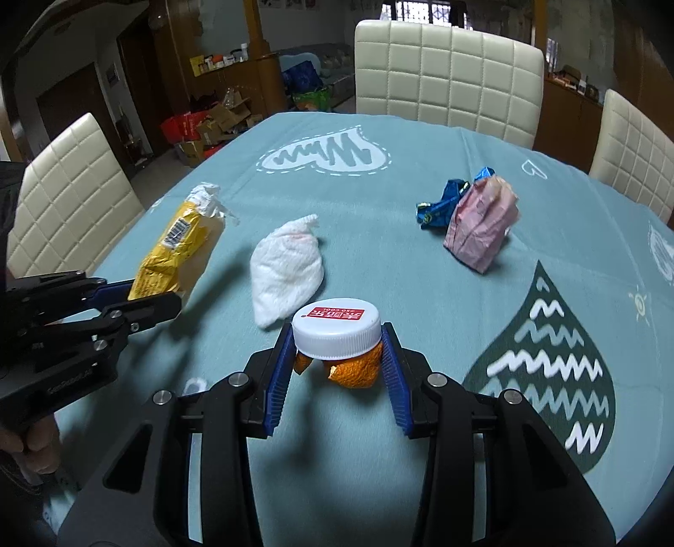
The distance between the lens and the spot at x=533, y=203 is 8.7 inches.
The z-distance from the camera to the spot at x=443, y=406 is 2.5 inches.
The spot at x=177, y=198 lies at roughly 11.2 inches from the camera.
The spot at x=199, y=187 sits 5.9 inches from the camera.
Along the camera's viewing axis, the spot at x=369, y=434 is 4.6 inches out.
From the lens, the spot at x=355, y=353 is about 3.9 inches away.
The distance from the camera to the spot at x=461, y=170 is 10.3 inches.
